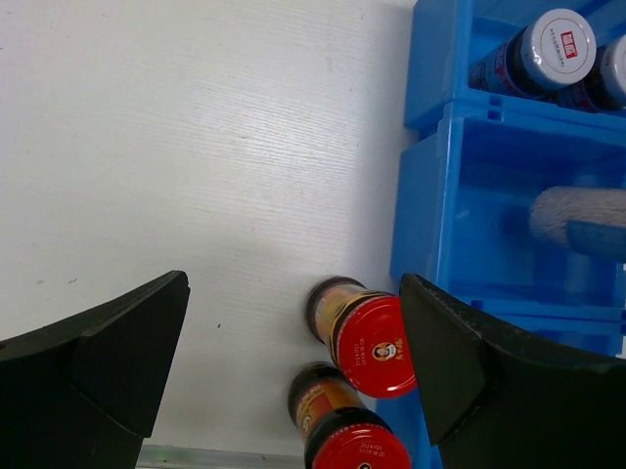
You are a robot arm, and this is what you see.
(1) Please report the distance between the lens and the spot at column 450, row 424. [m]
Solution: I'd say 0.096 m.
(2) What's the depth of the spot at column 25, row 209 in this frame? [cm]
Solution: Its depth is about 32.6 cm.
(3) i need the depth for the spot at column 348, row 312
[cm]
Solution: Roughly 25.2 cm.
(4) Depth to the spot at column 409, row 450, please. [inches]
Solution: It's about 11.5 in away.
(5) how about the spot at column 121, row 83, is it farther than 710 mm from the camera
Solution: no
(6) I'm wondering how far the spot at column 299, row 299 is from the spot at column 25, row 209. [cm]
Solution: Roughly 25.3 cm in a straight line.
